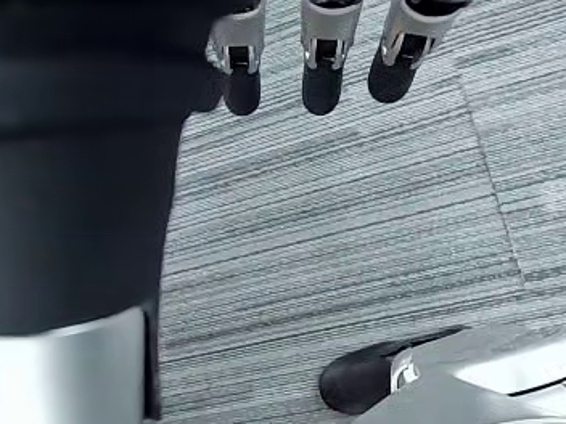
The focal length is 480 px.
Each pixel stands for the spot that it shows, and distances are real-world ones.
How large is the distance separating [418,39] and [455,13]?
18 millimetres

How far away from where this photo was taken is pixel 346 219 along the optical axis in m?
0.63

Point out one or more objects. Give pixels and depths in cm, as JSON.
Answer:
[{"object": "carpet", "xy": [422, 195], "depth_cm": 61.7}]

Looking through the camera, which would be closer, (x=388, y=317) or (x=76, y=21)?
(x=76, y=21)

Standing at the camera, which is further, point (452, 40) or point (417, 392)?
point (452, 40)

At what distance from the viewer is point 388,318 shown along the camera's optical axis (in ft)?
1.92

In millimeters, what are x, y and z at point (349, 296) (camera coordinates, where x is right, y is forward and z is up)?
(82, 603, -105)

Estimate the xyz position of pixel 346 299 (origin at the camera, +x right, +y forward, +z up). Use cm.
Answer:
(7.8, 60.2, -10.9)

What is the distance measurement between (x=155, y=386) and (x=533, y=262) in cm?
57.8

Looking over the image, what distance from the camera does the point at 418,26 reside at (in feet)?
0.49

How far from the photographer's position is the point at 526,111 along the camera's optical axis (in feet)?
2.02

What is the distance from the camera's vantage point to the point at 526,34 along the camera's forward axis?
2.104ft

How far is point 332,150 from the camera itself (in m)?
0.66

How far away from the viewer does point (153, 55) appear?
0.174 ft

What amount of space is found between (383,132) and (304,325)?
273 mm

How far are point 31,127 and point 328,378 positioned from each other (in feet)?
1.81

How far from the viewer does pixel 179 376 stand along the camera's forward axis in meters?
0.62

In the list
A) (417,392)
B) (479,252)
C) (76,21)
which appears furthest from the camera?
(479,252)
